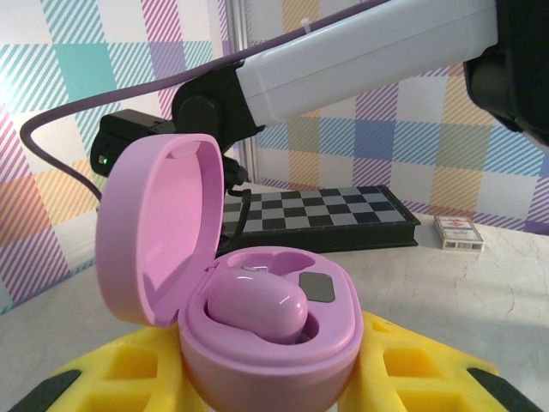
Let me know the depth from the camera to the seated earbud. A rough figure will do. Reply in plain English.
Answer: About 7 cm.
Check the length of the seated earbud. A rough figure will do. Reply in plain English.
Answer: Best guess, 2 cm.
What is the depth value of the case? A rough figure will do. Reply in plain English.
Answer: Approximately 7 cm.
